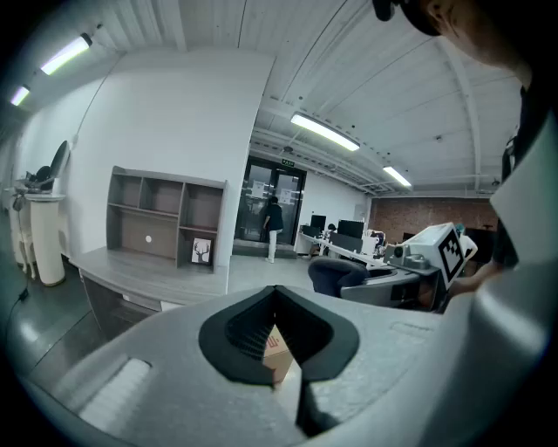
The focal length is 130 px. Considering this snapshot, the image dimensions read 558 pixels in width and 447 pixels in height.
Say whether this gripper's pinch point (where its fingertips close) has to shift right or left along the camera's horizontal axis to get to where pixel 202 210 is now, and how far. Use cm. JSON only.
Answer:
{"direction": "left", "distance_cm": 53.5}

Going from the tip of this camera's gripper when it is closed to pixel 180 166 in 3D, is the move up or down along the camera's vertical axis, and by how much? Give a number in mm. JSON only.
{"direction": "up", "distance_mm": 447}

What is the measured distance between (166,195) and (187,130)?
0.518 meters

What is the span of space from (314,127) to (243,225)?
112.18 inches

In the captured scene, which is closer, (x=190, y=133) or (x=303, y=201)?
(x=190, y=133)

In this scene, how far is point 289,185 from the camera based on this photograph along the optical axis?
12.725 feet

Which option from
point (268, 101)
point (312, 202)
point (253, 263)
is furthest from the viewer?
point (312, 202)

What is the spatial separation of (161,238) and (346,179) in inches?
189.62

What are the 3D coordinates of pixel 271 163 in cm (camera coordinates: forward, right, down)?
(363.6, -16.3, -166.3)

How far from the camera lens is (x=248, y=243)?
11.623 ft

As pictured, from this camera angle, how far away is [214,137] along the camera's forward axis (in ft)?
2.743

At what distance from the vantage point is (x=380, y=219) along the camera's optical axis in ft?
14.300

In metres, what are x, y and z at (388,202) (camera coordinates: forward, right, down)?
(4.113, 4.218, -0.719)

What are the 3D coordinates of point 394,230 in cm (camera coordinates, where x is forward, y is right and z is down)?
(376.9, 415.9, 32.0)

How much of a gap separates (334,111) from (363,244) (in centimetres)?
225.6

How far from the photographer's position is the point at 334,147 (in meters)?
2.661

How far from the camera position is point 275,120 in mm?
2159

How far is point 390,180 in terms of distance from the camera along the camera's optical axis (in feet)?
11.083

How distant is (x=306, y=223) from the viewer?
13.404ft

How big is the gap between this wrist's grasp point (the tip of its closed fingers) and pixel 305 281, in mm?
2618

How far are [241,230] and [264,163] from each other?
1986 millimetres

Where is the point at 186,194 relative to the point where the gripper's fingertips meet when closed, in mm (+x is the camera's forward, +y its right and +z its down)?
(629, -590, -225)

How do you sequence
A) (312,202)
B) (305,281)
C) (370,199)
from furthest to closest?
(370,199) → (312,202) → (305,281)

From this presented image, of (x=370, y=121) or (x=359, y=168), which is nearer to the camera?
(x=370, y=121)

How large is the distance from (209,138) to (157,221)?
721 mm

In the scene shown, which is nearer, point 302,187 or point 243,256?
point 243,256

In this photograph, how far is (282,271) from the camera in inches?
109.18
